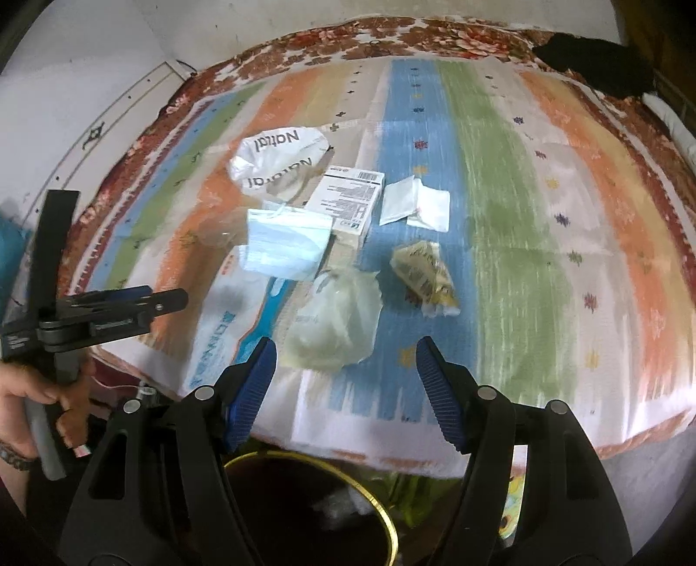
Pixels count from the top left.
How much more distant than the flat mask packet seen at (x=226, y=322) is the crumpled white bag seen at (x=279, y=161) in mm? 57 mm
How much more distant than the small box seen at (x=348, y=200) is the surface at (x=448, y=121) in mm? 82 mm
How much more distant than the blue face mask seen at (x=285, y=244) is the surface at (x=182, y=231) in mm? 140 mm
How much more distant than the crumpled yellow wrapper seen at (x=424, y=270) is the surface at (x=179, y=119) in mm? 499 mm
